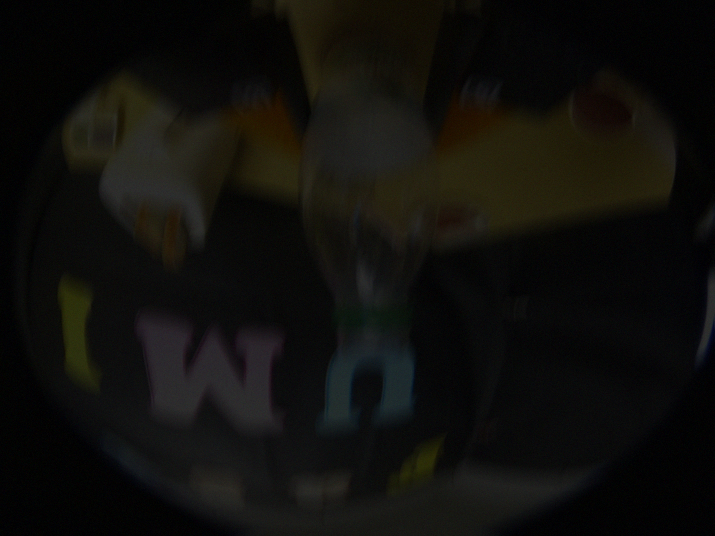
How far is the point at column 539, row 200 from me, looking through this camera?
393 mm
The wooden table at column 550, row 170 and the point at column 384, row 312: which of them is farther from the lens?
The wooden table at column 550, row 170
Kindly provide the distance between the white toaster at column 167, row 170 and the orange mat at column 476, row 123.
214 mm
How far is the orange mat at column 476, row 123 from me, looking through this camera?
84 mm
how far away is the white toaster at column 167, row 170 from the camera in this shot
133 mm
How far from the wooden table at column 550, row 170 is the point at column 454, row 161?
181 mm
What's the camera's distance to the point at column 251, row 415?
416 mm
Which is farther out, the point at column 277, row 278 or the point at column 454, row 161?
The point at column 277, row 278
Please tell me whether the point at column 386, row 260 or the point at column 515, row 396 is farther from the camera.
The point at column 515, row 396
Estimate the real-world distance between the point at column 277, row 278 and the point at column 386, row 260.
448 mm
